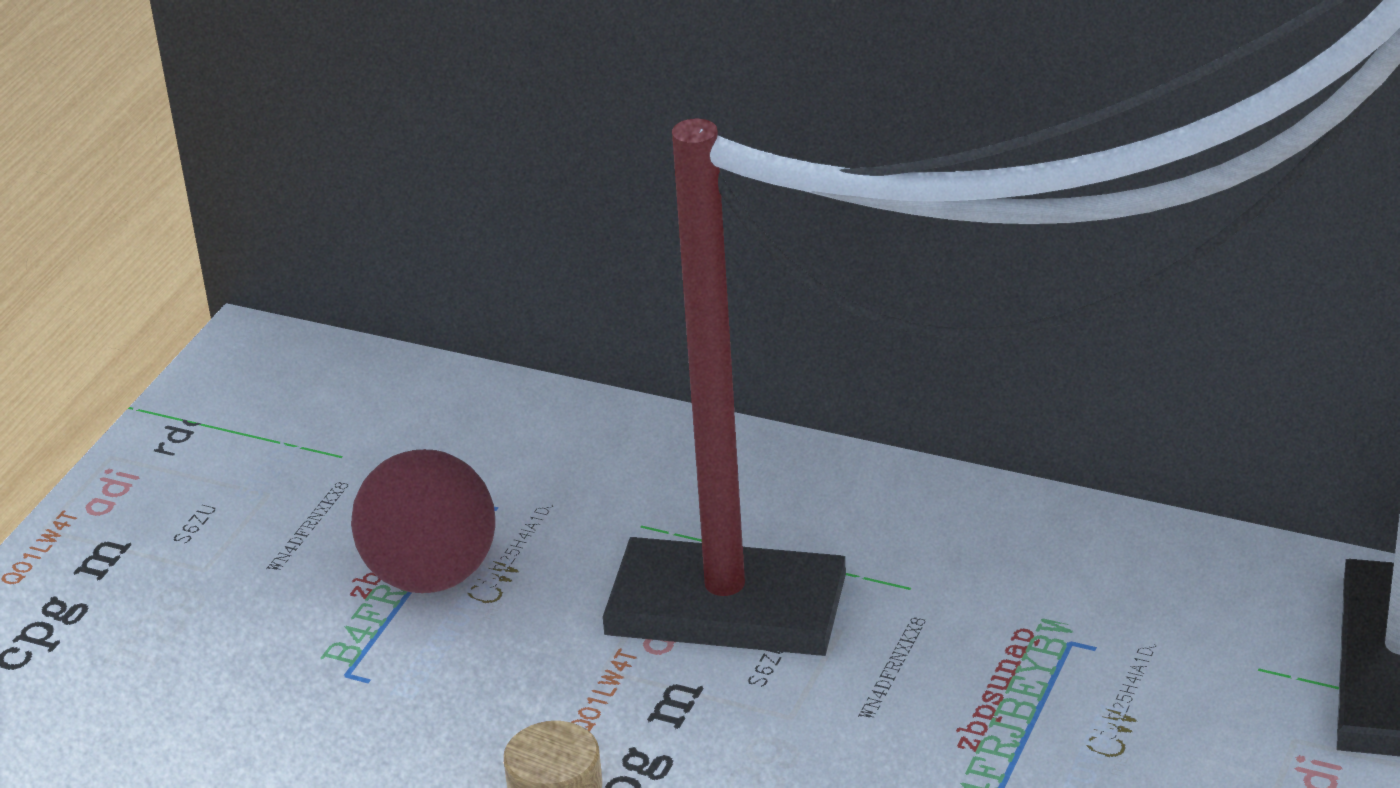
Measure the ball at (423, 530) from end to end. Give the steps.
Real size ≈ 6.5 cm
Endpoints: (423, 449), (423, 592)
Size in pixels = 592 - 449 = 143 px
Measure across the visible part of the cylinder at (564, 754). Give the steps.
Real size ≈ 4.1 cm
Endpoints: (504, 754), (599, 754)
Size in pixels = 599 - 504 = 95 px
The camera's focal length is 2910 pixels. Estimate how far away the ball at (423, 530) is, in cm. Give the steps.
Distance = focal length · real size / size in pixels = 2910 · 6.5 / 143 = 132.3 cm
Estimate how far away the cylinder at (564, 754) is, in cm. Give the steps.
Distance = focal length · real size / size in pixels = 2910 · 4.1 / 95 = 125.6 cm
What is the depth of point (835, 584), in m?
1.33
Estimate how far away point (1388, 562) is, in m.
1.32
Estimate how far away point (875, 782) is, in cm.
124.6
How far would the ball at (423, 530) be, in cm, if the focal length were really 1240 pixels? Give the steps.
Distance = focal length · real size / size in pixels = 1240 · 6.5 / 143 = 56.4 cm
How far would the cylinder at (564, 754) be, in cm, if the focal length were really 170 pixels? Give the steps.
Distance = focal length · real size / size in pixels = 170 · 4.1 / 95 = 7.3 cm
